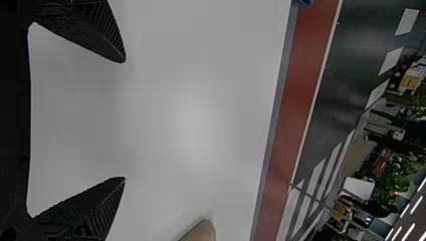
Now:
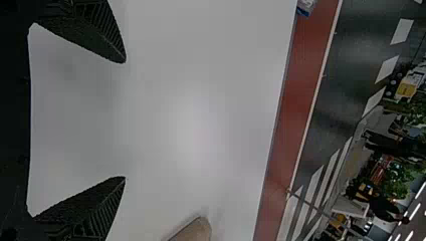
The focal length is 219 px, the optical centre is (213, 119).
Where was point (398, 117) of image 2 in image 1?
[401, 110]
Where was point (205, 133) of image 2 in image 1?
[199, 115]
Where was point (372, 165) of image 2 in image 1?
[374, 158]
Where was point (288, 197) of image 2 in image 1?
[290, 189]
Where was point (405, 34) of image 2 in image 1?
[410, 25]
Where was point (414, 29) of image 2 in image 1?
[419, 19]
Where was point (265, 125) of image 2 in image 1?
[262, 110]
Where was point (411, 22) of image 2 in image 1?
[417, 12]
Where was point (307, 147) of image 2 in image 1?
[309, 139]
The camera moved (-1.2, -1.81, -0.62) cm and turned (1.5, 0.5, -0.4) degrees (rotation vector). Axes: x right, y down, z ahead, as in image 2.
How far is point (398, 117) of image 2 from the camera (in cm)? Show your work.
Match in image 1: (401, 110)
Lens distortion: small
With the camera's turn undone = (401, 110) rotated by (-1.5, -0.5, 0.4) degrees = (398, 117)
Parallax in x = 398 - 398 = 0 px, too small to triangulate
Depth by eye ≈ 714.0 cm
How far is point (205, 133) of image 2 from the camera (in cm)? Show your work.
Match in image 1: (199, 115)
Lens distortion: small
With the camera's turn undone = (199, 115) rotated by (-1.5, -0.5, 0.4) degrees = (197, 121)
Parallax in y = 121 - 133 = -12 px
Pixels from centre = 121 - 119 = 2 px
Depth = (focal length × move down - pixels from centre × move ahead) / parallax = (219 × (-1.81) - 2 × (-0.62)) / (-12) = (-396.39 - (-1.24)) / (-12) = -395.15 / (-12) = 32.9 cm
